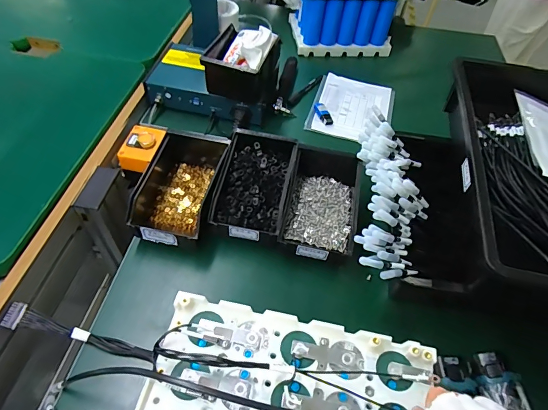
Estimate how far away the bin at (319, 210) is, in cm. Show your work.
Opposite edges: (334, 151), (311, 258)
Physical size ≈ 16.9 cm
Apparent size = √((334 − 311)² + (258 − 151)²) = 109 px
Focal length ≈ 370 px
Distance from the camera = focal length × physical size / apparent size = 370 × 16.9 / 109 = 57.4 cm
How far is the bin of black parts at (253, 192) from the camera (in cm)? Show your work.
Opposite edges: (264, 132), (241, 238)
Physical size ≈ 16.7 cm
Apparent size = √((264 − 241)² + (238 − 132)²) = 108 px
Distance from the camera = focal length × physical size / apparent size = 370 × 16.7 / 108 = 57.2 cm
